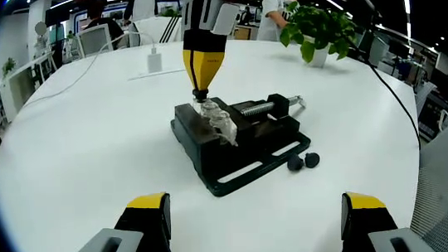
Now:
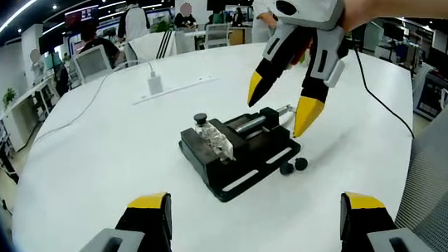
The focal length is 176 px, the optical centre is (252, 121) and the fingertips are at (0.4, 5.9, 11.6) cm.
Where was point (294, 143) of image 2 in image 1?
[303, 137]
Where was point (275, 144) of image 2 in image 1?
[282, 134]
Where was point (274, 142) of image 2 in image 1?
[282, 131]
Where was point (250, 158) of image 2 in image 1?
[253, 147]
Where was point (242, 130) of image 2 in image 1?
[248, 113]
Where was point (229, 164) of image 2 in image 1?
[229, 149]
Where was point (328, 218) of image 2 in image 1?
[331, 218]
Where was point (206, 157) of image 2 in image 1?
[202, 138]
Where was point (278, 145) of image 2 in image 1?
[286, 136]
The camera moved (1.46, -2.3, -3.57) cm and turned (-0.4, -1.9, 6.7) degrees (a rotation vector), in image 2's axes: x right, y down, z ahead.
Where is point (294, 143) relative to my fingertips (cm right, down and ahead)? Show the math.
Same point in image 1: (303, 137)
Lens distortion: small
Corrected for the turn = (303, 137) rotated by (0.4, 1.9, -6.7) degrees = (311, 129)
Shift in x = 311 - 294 = 17 px
Pixels from centre = 311 - 252 = 59 px
Depth = (focal length * move right - pixels from centre * move ahead) / shift = (176 * 1.46 - 59 * (-3.57)) / 17 = (256.96 - (-210.63)) / 17 = 467.59 / 17 = 27.5 cm
Right of the camera = (x - centre x) * depth / focal length = (294 - 252) * 27.5 / 176 = 6.6 cm
Down from the camera = (y - centre y) * depth / focal length = (143 - 121) * 27.5 / 176 = 3.4 cm
Offset = (right, down, depth) - fingertips = (6.6, 3.4, 27.5) - (0.4, 5.9, 11.6) = (6.2, -2.5, 15.9) cm
If I closed now, would that point be between the fingertips? no
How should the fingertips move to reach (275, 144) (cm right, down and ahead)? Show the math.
Same point in image 1: (282, 134)
Lens distortion: small
Corrected for the turn = (282, 134) rotated by (0.4, 1.9, -6.7) degrees = (289, 129)
Shift in y = 129 - 144 = -15 px
Pixels from centre = 129 - 121 = 8 px
Depth = (focal length * move down - pixels from centre * move ahead) / shift = (176 * (-2.3) - 8 * (-3.57)) / (-15) = (-404.8 - (-28.56)) / (-15) = -376.24 / (-15) = 25.1 cm
Right of the camera = (x - centre x) * depth / focal length = (275 - 252) * 25.1 / 176 = 3.3 cm
Down from the camera = (y - centre y) * depth / focal length = (144 - 121) * 25.1 / 176 = 3.3 cm
Offset = (right, down, depth) - fingertips = (3.3, 3.3, 25.1) - (0.4, 5.9, 11.6) = (2.9, -2.6, 13.5) cm
If I closed now, would that point be between the fingertips? no
